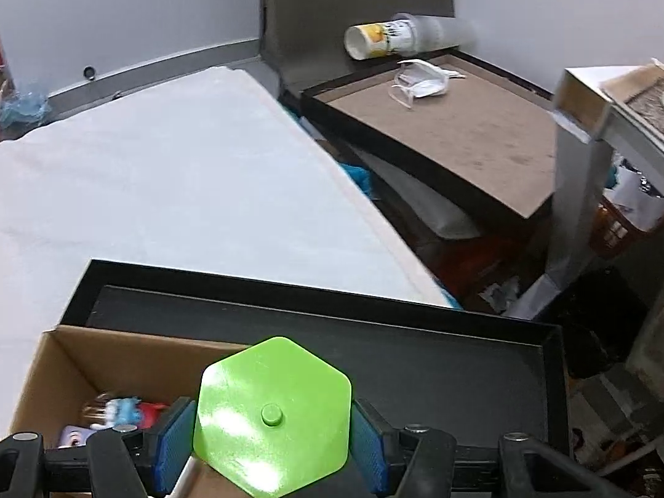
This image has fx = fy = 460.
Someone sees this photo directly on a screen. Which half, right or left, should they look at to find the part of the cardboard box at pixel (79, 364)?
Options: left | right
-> left
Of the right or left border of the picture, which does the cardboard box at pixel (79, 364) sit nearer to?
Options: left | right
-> left
